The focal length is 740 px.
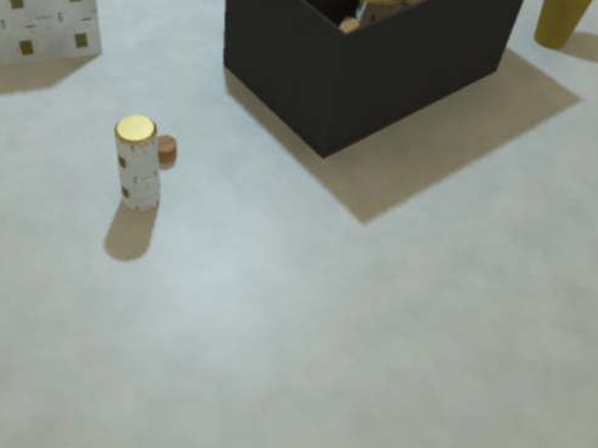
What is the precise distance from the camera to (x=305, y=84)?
105.1cm

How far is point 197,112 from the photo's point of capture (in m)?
1.138

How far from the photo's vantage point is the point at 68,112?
1.109m

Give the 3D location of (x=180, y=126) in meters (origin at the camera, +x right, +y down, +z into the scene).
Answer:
(-0.180, -0.148, 1.115)

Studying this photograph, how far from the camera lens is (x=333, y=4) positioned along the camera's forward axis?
1292mm

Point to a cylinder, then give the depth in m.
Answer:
[167, 149], 1.045 m

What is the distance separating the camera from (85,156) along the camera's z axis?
1.056m

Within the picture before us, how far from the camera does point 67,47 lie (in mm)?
1174

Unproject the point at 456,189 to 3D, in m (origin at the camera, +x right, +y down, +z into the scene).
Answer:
(0.226, -0.050, 1.089)

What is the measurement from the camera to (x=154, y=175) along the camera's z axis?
0.961 meters

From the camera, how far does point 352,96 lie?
103.7 cm
